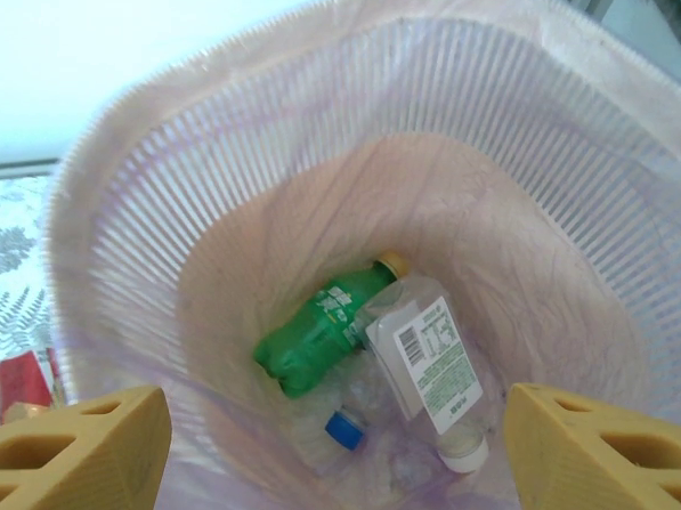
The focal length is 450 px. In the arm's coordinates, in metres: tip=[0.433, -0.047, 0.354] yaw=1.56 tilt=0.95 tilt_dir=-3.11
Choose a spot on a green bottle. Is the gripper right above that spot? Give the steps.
Green bottle: pixel (296, 354)
Spot straight below the gripper: (357, 464)
Gap right in the image ≈ -0.050 m
Gap up in the image ≈ 0.083 m
Image right, in the arm's axes = (cos(yaw), sin(yaw)) = (cos(1.56), sin(1.56)) = (0.011, 1.000)
Image up, in the arm's axes = (-sin(yaw), cos(yaw)) = (-1.000, 0.011)
Move = gap right × image right + gap up × image up = -0.050 × (0.011, 1.000) + 0.083 × (-1.000, 0.011) = (-0.084, -0.049) m
New position = tip + move = (0.433, -0.047) + (-0.084, -0.049) = (0.349, -0.096) m
Distance to move = √((-0.084)² + (-0.049)²) = 0.097 m
Lined up (within 0.02 m)? 0.097 ≥ 0.02, so no
